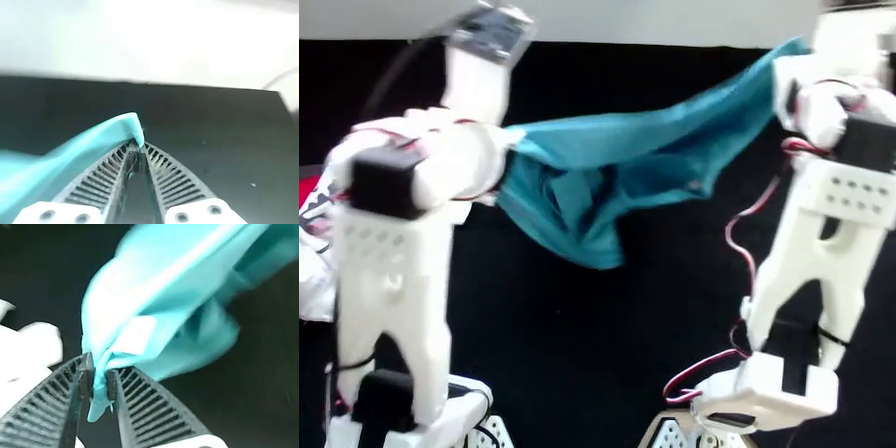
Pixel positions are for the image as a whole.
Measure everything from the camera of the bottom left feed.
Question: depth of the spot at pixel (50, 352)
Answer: By my estimate, the spot at pixel (50, 352) is 349 mm from the camera.

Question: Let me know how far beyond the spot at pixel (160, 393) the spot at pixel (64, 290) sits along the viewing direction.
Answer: Along the optical axis, the spot at pixel (64, 290) is offset behind the spot at pixel (160, 393) by 268 mm.

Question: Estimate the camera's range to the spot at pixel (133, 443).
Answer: By my estimate, the spot at pixel (133, 443) is 85 mm from the camera.

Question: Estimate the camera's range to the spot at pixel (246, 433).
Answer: The spot at pixel (246, 433) appears at a camera distance of 326 mm.

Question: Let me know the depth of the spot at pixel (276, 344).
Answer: The distance between the lens and the spot at pixel (276, 344) is 347 mm.

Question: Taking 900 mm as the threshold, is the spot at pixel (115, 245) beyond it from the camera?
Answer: No.

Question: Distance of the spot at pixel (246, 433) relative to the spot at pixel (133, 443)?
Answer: The distance from the spot at pixel (133, 443) to the spot at pixel (246, 433) is 272 mm.

